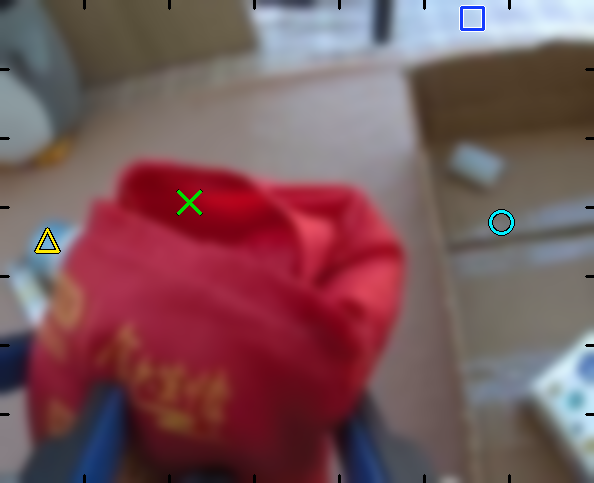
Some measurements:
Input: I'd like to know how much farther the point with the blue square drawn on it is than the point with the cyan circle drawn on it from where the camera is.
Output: around 11.3 centimeters
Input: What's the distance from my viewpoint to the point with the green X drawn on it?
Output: around 12.2 centimeters
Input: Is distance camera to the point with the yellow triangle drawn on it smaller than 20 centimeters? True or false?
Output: false
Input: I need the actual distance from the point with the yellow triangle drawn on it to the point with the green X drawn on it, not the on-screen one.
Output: around 25.7 centimeters
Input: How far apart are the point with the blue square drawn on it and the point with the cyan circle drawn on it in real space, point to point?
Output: around 21.5 centimeters
